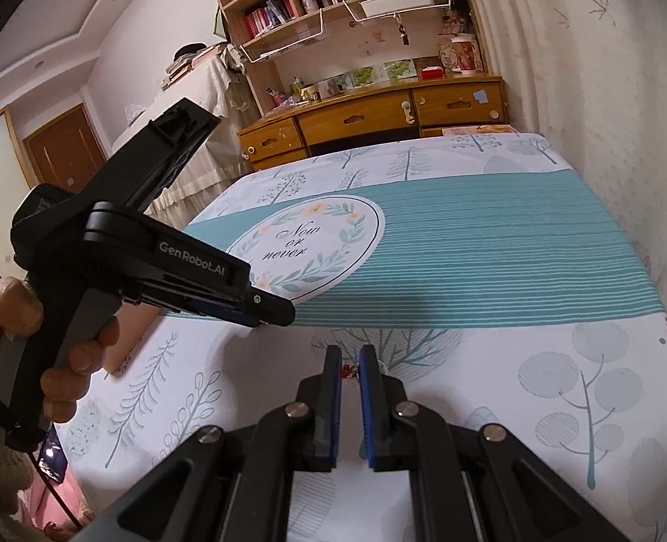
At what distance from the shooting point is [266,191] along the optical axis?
0.495 meters

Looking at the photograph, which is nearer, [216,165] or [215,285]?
[215,285]

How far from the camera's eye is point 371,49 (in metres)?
1.196

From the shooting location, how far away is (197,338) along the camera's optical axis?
0.240 metres

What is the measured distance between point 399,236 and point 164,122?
211mm

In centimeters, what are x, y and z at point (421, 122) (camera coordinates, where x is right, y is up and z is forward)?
(32.2, 56.1, 93.3)

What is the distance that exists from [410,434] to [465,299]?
13.2cm

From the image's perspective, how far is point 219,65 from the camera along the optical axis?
3.728ft

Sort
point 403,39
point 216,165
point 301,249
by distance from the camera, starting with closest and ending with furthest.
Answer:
1. point 301,249
2. point 403,39
3. point 216,165

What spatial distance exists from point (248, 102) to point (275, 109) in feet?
0.531

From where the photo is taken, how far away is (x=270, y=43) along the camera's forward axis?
1.187 metres

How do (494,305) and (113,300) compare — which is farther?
(494,305)

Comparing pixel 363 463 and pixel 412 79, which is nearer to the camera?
pixel 363 463

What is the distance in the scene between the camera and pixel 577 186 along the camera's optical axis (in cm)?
22.2

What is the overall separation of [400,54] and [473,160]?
1.304 m

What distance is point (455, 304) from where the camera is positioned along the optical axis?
176 millimetres

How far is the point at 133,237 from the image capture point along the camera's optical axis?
92mm

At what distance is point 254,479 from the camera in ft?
0.153

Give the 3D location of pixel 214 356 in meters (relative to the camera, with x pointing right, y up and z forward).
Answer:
(-0.099, -0.070, 0.214)

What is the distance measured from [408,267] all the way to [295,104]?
1.444 metres

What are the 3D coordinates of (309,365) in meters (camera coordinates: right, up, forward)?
(-0.016, -0.062, 0.179)

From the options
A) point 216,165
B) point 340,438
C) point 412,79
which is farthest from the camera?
point 216,165

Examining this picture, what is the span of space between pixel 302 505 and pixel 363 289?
0.516ft
